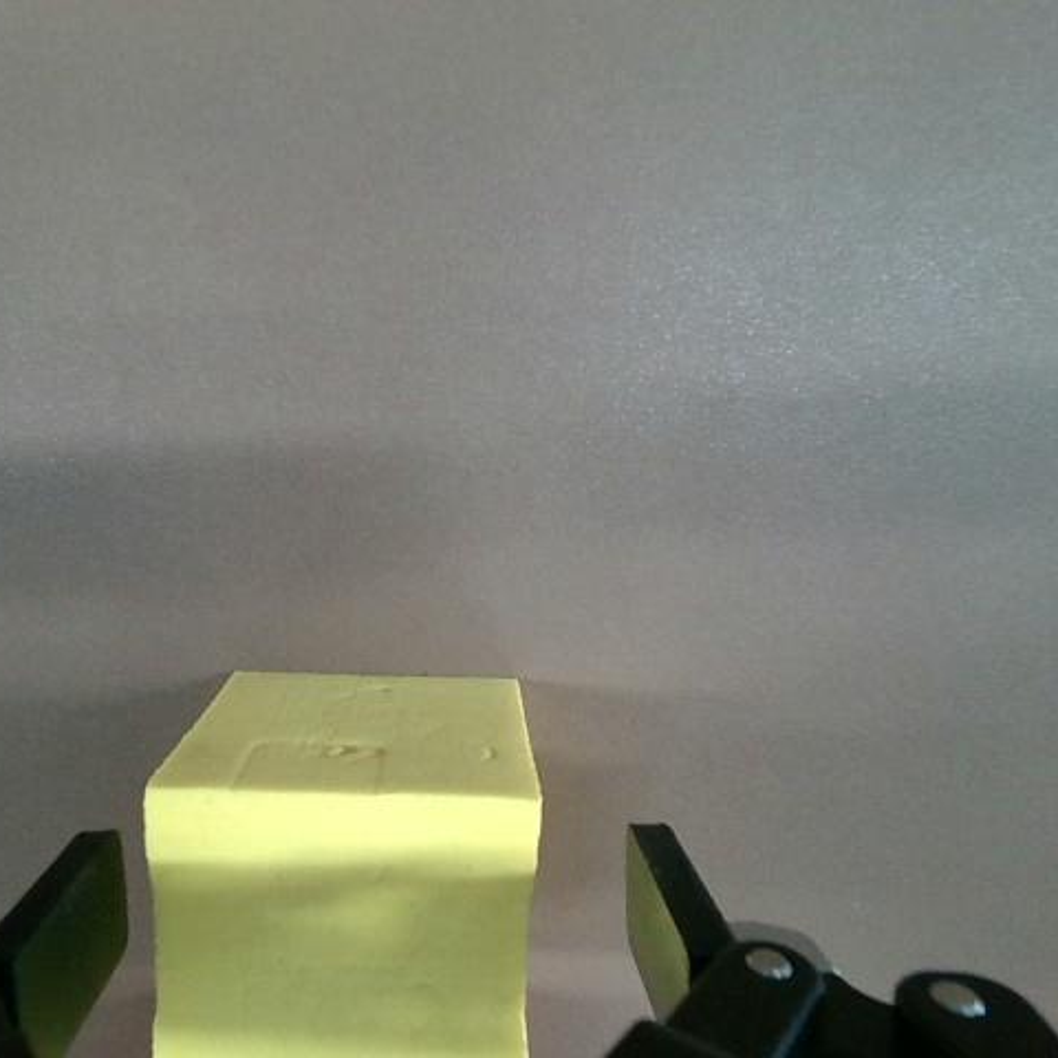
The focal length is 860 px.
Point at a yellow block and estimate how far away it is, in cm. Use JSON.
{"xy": [342, 825], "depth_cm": 12.7}
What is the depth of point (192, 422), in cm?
17.9
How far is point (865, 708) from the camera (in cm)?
18.5
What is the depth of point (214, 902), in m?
0.13
